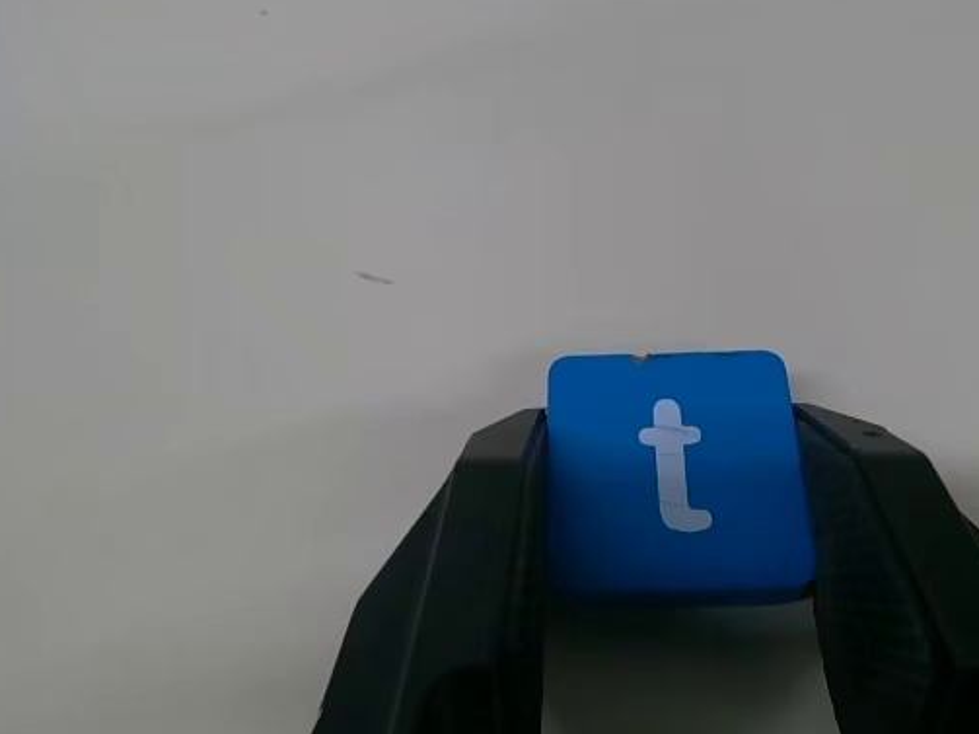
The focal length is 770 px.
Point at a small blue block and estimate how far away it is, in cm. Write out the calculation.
Location: (678, 483)
Edge pixels: (675, 355), (682, 602)
Span in pixels = sqrt((682 - 675)^2 + (602 - 355)^2) = 247 px
Actual span ≈ 3.0 cm
Depth = focal length * actual span / span in pixels = 770 * 3.0 / 247 = 9.4 cm
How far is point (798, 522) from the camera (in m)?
0.086
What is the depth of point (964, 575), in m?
0.064
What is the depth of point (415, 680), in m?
0.059
